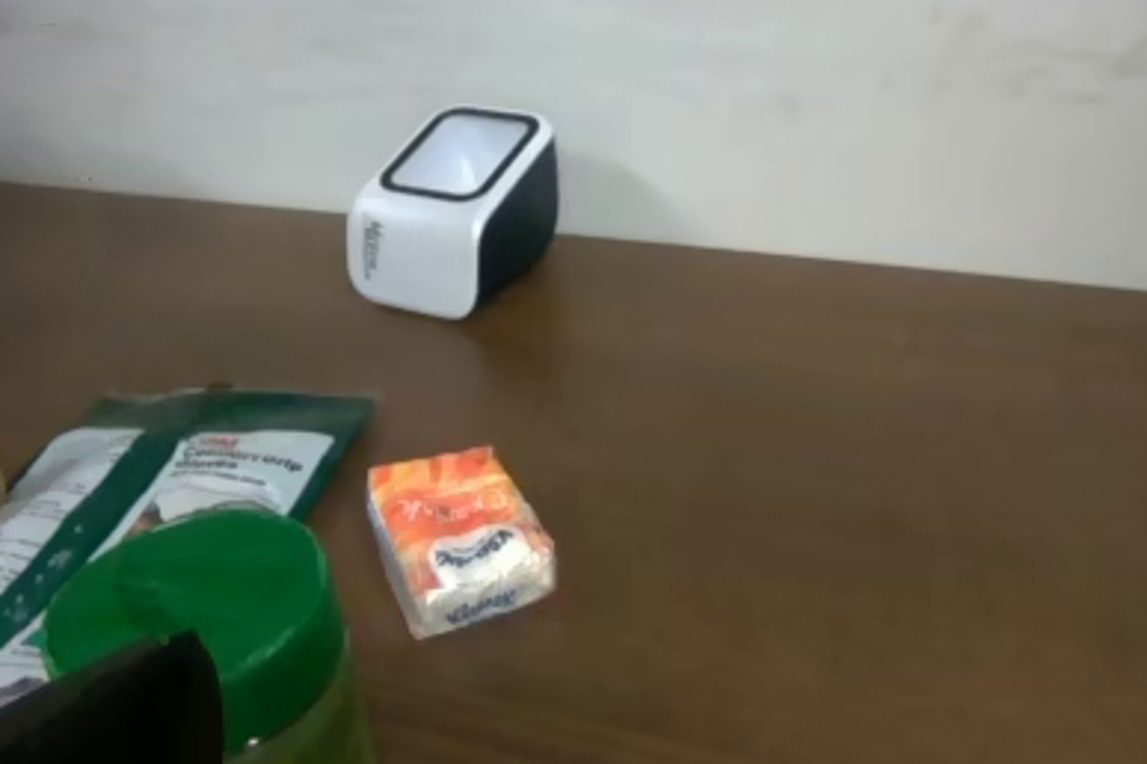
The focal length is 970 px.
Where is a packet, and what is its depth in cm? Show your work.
Pixel: (466, 543)
Opposite edges: (384, 558), (531, 509)
Size in pixels = sqrt((531 - 384)^2 + (558 - 509)^2) = 155 px
Actual size ≈ 5.4 cm
Depth = focal length * actual size / size in pixels = 970 * 5.4 / 155 = 33.8 cm
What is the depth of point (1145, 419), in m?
0.461
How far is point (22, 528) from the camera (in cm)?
35.5
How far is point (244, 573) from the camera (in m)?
0.241
